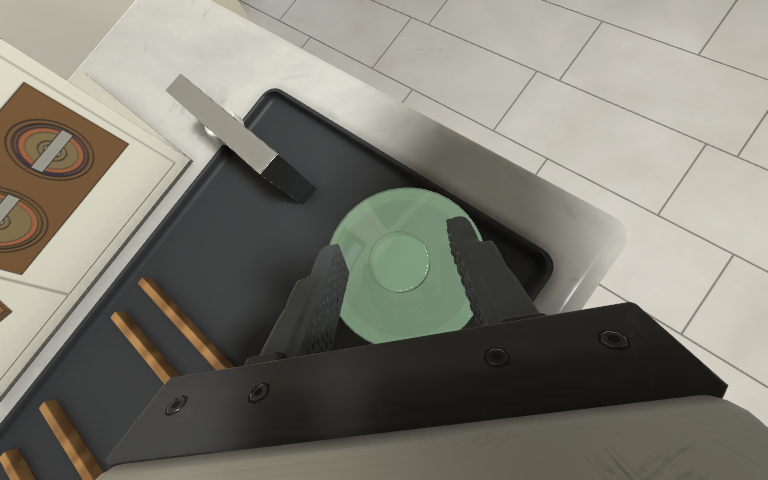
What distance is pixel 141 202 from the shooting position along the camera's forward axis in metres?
0.234

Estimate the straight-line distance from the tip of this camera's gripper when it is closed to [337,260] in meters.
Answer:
0.031

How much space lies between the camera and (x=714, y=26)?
3.328ft

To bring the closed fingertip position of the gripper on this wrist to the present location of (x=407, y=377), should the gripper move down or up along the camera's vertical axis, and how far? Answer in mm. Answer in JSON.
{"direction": "down", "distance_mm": 23}

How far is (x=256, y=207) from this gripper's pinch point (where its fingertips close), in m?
0.128

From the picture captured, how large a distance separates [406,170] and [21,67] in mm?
244

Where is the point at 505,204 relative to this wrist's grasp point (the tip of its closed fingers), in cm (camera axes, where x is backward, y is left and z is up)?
(-3.7, -7.4, 2.7)

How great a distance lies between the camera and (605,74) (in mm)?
1054

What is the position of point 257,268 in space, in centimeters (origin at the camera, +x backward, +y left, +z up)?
(-21.0, 9.3, -2.1)

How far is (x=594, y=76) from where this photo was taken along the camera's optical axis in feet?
3.477

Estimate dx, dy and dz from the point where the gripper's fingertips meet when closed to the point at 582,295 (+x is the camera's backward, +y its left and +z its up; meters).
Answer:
(-0.019, -0.113, -0.029)

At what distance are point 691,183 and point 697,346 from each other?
0.507 metres

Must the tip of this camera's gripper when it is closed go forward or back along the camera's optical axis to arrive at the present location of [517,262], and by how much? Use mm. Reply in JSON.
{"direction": "forward", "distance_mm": 24}

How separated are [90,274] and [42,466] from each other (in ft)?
0.460

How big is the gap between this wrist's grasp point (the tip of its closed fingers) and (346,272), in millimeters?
29

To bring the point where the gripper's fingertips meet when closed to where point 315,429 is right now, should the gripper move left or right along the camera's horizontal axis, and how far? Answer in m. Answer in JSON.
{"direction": "left", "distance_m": 0.018}

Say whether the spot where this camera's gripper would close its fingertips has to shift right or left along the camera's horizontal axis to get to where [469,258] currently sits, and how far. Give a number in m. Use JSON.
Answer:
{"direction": "right", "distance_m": 0.027}

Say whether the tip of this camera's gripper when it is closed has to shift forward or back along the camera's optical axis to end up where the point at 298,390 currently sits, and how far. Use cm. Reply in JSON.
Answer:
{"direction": "back", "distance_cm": 9.2}

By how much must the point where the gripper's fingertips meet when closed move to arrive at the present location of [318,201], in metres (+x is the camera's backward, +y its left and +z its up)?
(-0.059, 0.054, 0.032)

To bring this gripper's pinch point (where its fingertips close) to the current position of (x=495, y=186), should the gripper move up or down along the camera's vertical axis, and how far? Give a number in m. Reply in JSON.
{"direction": "up", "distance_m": 0.040}
